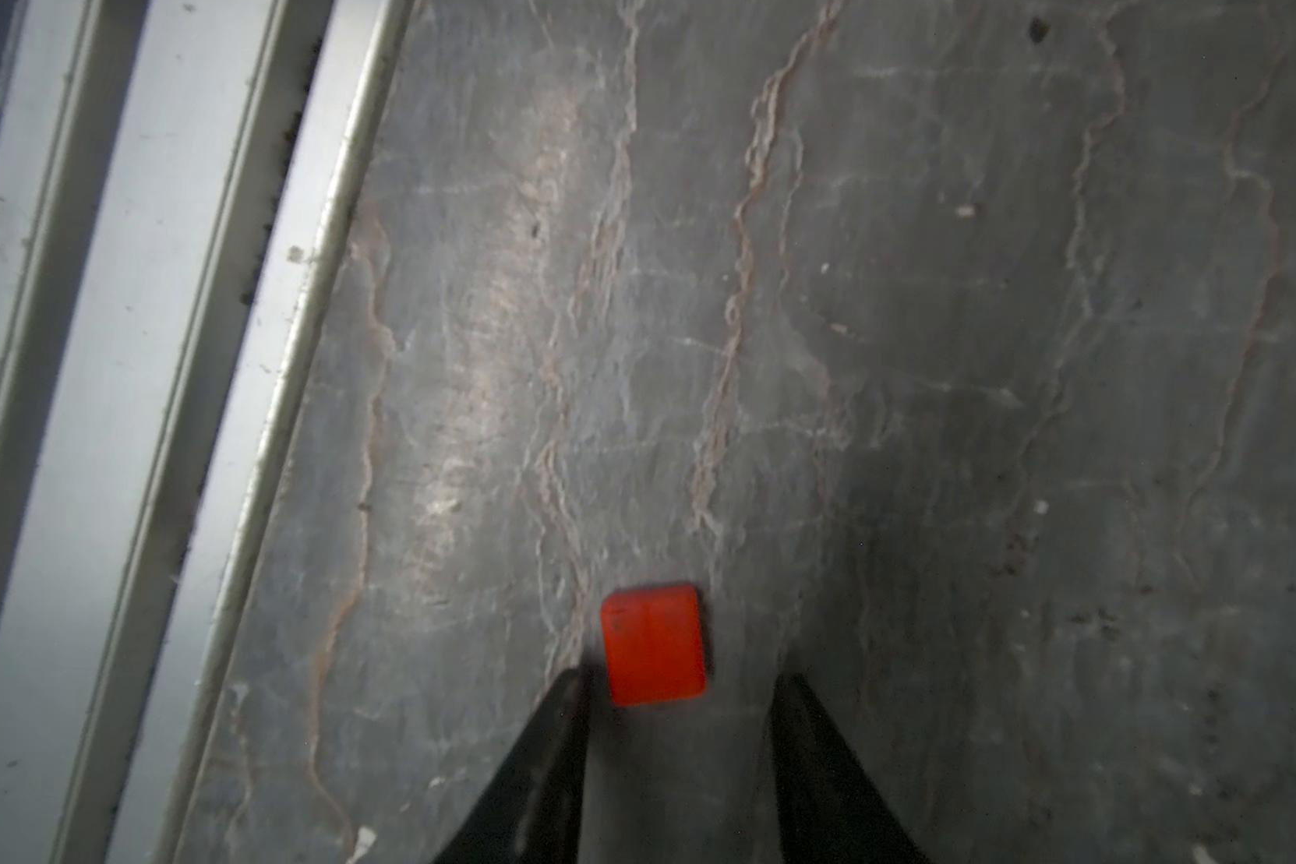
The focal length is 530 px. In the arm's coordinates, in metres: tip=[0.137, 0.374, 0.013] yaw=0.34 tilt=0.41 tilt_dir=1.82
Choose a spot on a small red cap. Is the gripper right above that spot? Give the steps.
Small red cap: pixel (653, 644)
Spot straight below the gripper: (693, 697)
Gap right in the image ≈ -0.007 m
Gap up in the image ≈ 0.010 m
Image right, in the arm's axes = (cos(yaw), sin(yaw)) = (cos(0.34), sin(0.34)) = (0.943, 0.333)
Image up, in the arm's axes = (-sin(yaw), cos(yaw)) = (-0.333, 0.943)
Move = gap right × image right + gap up × image up = -0.007 × (0.943, 0.333) + 0.010 × (-0.333, 0.943) = (-0.010, 0.007) m
Target = tip + move = (0.137, 0.374) + (-0.010, 0.007) = (0.127, 0.381) m
Length of the move = √((-0.010)² + 0.007²) = 0.012 m
Lined up (within 0.02 m)? 0.012 < 0.02, so yes
